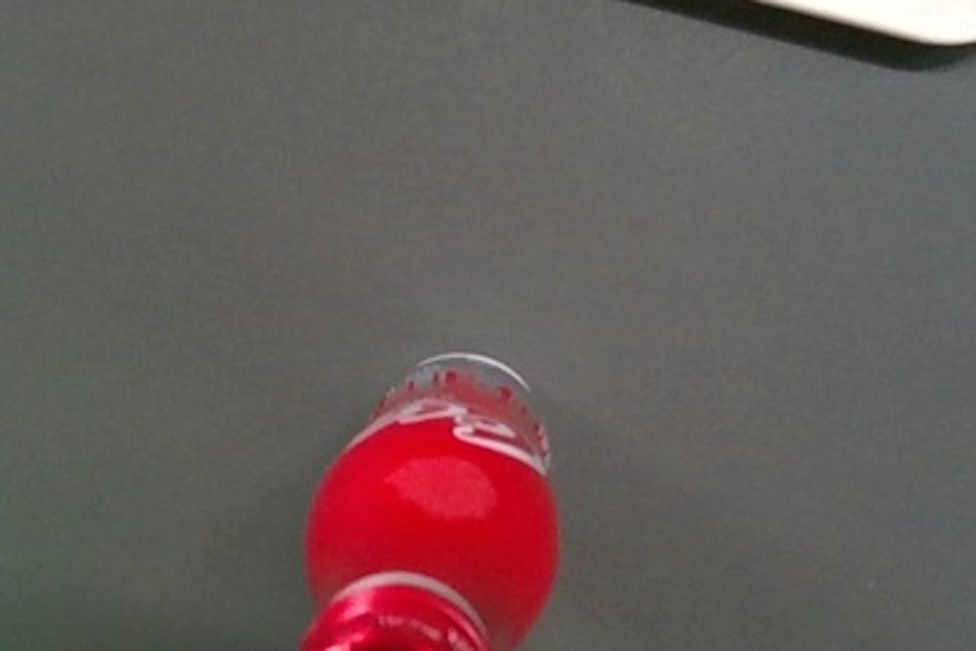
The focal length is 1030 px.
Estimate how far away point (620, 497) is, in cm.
30.9
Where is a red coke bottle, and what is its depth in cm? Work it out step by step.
Position in the image: (436, 513)
Endpoints: (308, 569), (546, 599)
Apparent span = √((546 - 308)² + (599 - 569)²) = 240 px
Actual span ≈ 4.6 cm
Distance from the camera = focal length × actual span / apparent span = 1030 × 4.6 / 240 = 19.7 cm
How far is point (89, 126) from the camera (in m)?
0.300
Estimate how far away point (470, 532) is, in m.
0.185
